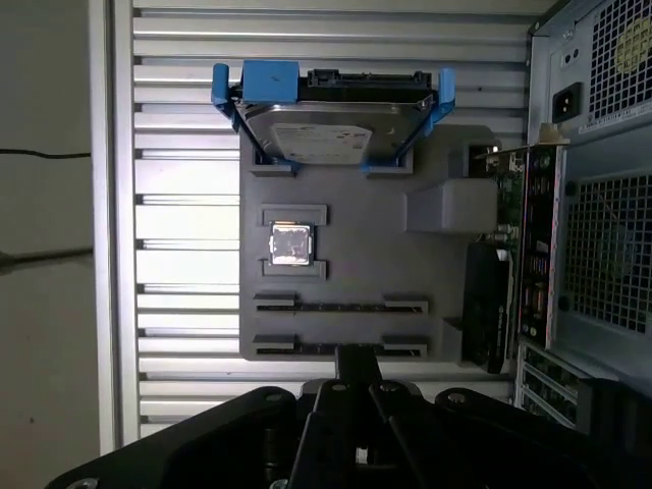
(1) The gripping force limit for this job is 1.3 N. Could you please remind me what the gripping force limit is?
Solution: It is 1.3 N.
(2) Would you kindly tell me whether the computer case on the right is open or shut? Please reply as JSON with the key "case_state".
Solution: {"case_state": "open"}
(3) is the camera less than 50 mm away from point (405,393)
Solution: no
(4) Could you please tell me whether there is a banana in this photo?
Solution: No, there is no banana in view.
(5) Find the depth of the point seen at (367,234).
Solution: 346 mm
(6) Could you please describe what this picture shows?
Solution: A robot gripper is above a grey fixture holding computer parts on a slatted metal surface, with an open computer case at the right.
